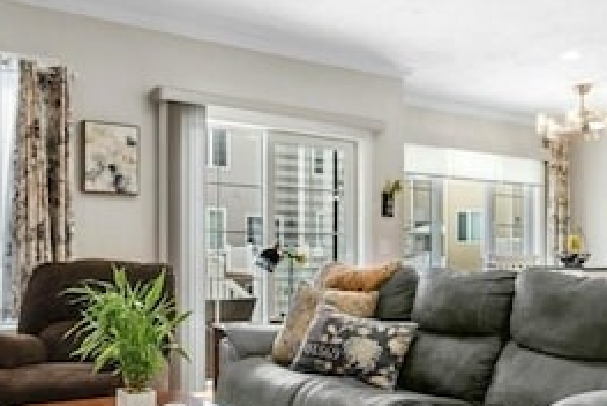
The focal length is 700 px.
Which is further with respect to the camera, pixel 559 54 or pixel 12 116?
pixel 559 54

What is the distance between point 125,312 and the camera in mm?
2242

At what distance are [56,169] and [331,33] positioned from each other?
7.47ft

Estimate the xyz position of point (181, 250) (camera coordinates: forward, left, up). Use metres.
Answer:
(4.98, 0.88, -0.35)

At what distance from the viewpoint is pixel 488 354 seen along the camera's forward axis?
9.56 ft

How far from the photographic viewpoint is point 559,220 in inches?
339

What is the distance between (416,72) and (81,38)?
3.12 metres

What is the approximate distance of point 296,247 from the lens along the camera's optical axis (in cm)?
599

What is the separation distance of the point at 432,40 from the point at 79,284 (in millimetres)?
3293

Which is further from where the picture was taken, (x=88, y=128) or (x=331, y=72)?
(x=331, y=72)

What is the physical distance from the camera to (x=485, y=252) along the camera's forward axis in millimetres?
8155

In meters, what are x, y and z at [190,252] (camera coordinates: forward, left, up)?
(5.01, 0.81, -0.37)

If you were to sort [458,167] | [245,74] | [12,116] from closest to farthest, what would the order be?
1. [12,116]
2. [245,74]
3. [458,167]

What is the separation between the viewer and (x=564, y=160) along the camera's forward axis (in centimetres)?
878

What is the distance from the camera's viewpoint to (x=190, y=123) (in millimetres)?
5080

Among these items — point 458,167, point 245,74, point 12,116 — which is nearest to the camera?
point 12,116

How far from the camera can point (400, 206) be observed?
21.0ft

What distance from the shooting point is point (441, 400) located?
2.85m

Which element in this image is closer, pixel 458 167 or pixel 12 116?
pixel 12 116

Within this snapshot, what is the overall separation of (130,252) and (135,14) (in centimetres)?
165

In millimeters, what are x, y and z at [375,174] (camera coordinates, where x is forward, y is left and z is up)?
(6234, -636, 243)

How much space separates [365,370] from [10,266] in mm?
2521

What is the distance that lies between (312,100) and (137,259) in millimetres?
1994
